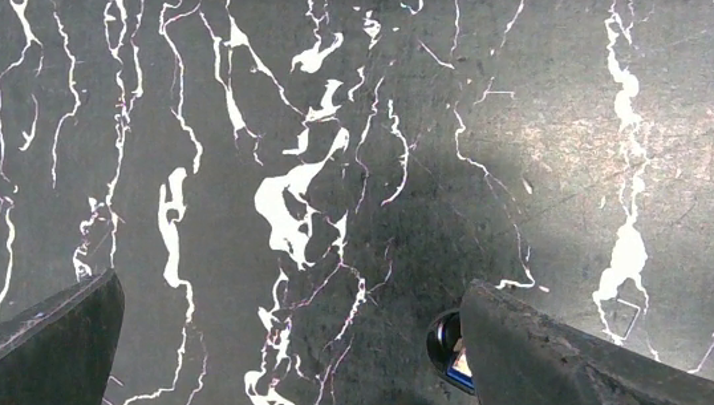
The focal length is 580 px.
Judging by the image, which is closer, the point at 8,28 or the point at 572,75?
the point at 572,75

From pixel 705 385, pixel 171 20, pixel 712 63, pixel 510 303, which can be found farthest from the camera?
pixel 171 20

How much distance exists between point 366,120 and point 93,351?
137mm

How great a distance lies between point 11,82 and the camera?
0.261 meters

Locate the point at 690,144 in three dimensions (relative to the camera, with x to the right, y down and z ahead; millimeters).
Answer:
(111, -19, 204)

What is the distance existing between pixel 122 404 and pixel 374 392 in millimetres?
120

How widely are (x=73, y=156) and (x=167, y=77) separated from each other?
60mm

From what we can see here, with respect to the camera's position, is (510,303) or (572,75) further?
(572,75)

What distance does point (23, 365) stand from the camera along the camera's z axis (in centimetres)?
9.1

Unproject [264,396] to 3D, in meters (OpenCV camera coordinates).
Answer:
(-0.040, 0.083, 0.239)

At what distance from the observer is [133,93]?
0.247 meters

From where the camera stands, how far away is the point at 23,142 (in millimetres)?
261

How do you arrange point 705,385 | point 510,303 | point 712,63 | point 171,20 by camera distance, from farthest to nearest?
point 171,20 → point 712,63 → point 510,303 → point 705,385

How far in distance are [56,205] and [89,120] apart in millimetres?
44

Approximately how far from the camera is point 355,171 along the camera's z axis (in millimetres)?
228

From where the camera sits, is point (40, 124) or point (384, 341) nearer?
point (384, 341)

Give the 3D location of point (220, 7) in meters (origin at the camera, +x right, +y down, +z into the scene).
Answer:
(-0.057, -0.081, 0.237)

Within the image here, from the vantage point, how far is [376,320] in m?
0.228

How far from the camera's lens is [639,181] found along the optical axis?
0.207 m

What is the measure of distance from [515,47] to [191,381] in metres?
0.190

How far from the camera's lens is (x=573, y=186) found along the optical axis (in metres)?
0.212

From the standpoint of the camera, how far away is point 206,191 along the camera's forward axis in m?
0.242

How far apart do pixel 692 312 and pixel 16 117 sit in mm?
294
